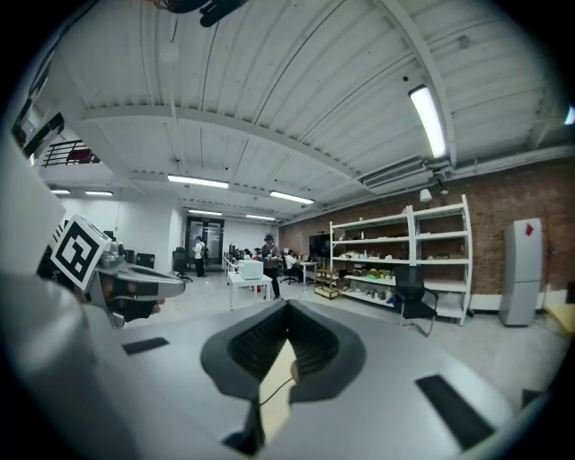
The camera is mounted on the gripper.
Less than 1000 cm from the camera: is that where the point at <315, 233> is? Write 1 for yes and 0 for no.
1
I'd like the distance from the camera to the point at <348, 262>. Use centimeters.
347.0 cm
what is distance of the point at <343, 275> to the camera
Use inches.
122.6 in
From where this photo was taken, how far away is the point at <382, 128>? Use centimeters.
133.0 cm
